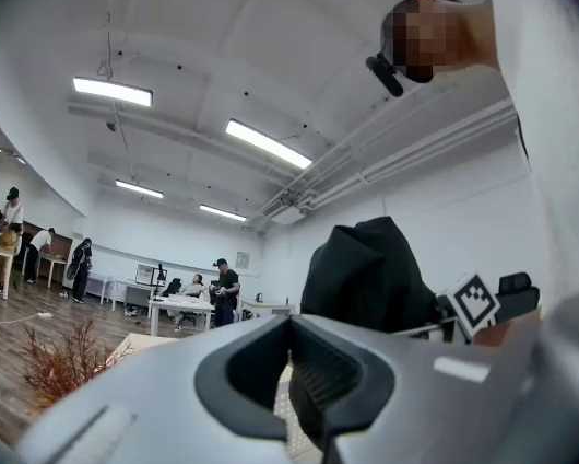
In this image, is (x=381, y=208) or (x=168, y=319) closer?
(x=381, y=208)

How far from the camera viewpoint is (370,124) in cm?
226.7

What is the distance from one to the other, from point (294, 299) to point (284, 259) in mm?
1089

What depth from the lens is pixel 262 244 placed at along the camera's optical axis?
557.9 centimetres

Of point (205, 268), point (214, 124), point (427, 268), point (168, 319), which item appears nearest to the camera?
point (427, 268)

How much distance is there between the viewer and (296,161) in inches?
84.90

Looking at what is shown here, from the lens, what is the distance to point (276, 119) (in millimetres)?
2358

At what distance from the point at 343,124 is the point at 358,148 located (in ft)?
1.552

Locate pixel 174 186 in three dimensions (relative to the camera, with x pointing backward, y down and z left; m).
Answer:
(-3.517, -1.140, 2.863)

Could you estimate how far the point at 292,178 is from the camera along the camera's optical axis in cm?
345.9

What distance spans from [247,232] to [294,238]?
192.9cm

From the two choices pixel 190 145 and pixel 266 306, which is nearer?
pixel 190 145

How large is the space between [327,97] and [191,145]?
7.754 feet

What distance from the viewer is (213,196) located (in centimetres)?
400.2

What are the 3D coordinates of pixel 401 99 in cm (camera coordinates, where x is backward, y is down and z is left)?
(-131.2, -144.4, -123.0)

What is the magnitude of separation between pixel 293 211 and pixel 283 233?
1.151 meters

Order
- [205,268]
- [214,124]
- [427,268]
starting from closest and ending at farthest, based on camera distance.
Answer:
[427,268] < [214,124] < [205,268]

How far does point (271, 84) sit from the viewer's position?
1823 millimetres

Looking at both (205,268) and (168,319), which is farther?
(205,268)

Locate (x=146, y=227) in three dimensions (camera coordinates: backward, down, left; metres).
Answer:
(-3.788, -0.144, 4.043)

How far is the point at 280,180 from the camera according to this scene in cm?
341.5

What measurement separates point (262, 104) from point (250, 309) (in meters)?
4.181

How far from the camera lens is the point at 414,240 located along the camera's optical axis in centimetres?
196.3
